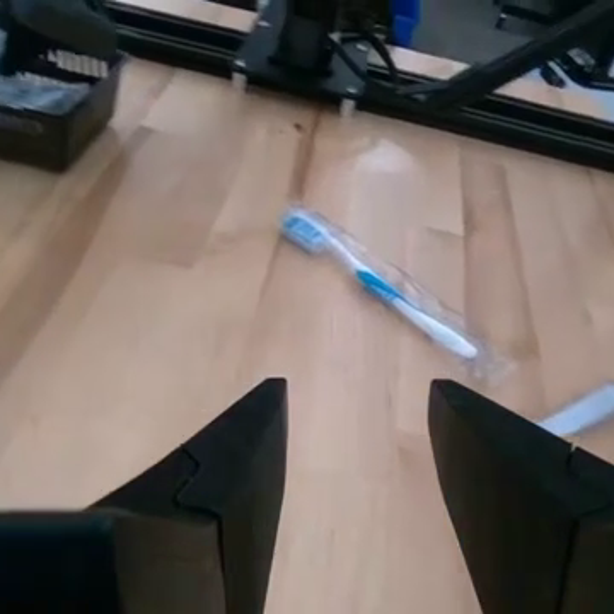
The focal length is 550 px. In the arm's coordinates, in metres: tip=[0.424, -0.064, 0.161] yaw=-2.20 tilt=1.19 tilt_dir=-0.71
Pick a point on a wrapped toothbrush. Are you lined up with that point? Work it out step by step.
Wrapped toothbrush: at (379, 285)
Going straight down, the gripper lands: below the image
Gap right in the image ≈ 0.060 m
Gap up in the image ≈ 0.211 m
Image right, in the arm's axes = (cos(yaw), sin(yaw)) = (cos(-2.20), sin(-2.20)) = (-0.589, -0.808)
Image up, in the arm's axes = (-sin(yaw), cos(yaw)) = (0.808, -0.589)
Move = gap right · image right + gap up · image up = 0.060 · (-0.589, -0.808) + 0.211 · (0.808, -0.589) = (0.135, -0.173) m
Target = tip + move = (0.424, -0.064) + (0.135, -0.173) = (0.559, -0.237) m
Length of the move = √(0.135² + (-0.173)²) = 0.219 m
Lined up (within 0.02 m)? 0.219 ≥ 0.02, so no
